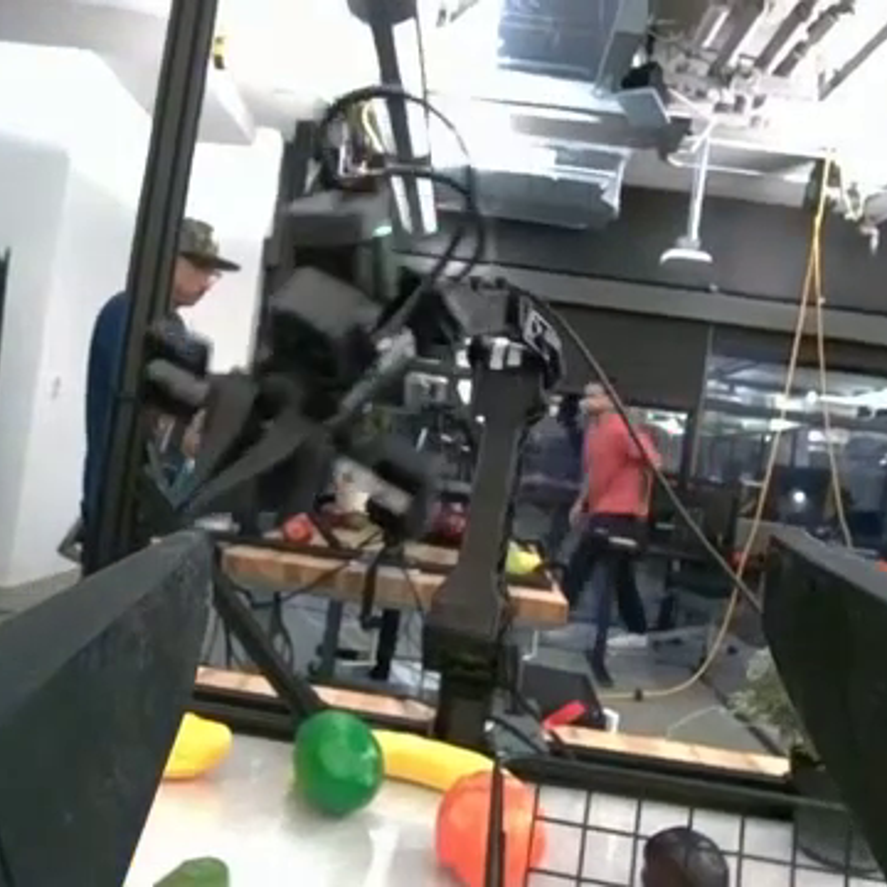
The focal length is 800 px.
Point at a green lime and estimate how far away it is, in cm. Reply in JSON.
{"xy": [336, 740], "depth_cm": 61.9}
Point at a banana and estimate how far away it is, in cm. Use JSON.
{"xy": [203, 740], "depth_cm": 64.0}
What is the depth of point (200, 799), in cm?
61.2
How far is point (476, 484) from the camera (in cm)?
76.2
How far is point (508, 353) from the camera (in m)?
0.766
